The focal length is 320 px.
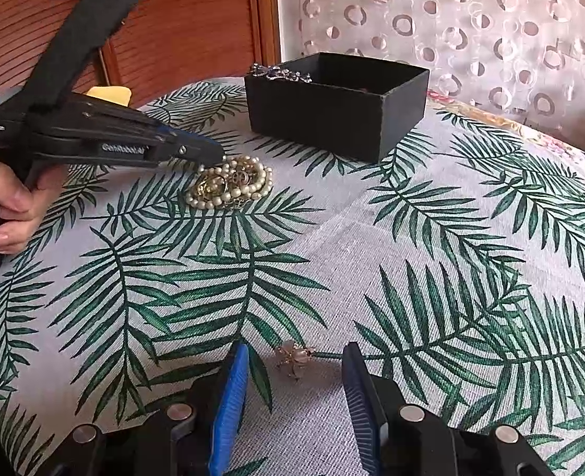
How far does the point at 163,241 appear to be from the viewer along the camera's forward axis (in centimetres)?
18.9

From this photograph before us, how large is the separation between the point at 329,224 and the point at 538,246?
0.14 metres

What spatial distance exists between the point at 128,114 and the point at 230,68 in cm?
113.7

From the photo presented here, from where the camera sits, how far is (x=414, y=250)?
16.8 cm

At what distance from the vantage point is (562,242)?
0.540ft

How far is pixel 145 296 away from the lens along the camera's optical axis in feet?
0.51

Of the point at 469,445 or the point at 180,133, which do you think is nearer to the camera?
the point at 469,445

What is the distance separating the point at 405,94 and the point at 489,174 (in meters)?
0.09

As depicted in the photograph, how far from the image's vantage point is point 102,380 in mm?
121

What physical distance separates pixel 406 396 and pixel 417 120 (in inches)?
10.31

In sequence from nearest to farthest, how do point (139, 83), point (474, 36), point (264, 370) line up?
point (264, 370) < point (139, 83) < point (474, 36)

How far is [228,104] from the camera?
0.36 metres

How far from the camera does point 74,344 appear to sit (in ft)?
0.44

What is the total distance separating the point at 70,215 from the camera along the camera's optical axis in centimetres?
22.5

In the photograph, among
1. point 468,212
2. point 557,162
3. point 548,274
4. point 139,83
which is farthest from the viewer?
point 139,83

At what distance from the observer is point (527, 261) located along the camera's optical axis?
15.5cm

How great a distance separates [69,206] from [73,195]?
19mm

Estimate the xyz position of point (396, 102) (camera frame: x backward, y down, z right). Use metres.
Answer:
(-0.218, -0.104, 0.077)

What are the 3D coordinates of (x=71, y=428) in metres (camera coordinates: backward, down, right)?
(-0.101, 0.083, -0.102)

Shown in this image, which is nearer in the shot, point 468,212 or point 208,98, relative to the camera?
point 468,212

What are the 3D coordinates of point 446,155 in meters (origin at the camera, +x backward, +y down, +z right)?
(-0.245, -0.072, 0.130)

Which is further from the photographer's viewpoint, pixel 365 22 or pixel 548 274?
pixel 365 22

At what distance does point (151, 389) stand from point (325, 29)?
233.5 cm
